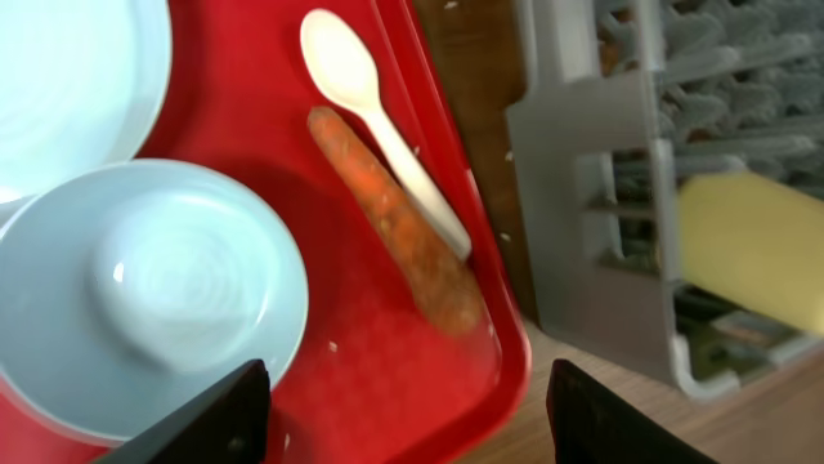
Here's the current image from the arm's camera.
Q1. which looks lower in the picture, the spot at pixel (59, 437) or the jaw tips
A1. The spot at pixel (59, 437).

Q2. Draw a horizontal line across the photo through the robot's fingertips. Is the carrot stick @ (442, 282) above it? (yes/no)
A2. Yes.

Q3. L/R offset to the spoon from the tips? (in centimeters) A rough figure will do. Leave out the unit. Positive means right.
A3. -4

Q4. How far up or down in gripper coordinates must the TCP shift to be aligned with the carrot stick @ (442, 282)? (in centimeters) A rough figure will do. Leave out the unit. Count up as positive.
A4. -5

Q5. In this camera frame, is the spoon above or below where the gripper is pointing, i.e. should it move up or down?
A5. up

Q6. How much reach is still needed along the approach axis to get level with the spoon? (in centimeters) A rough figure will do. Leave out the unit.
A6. 17

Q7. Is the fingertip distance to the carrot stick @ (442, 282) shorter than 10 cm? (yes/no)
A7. No.

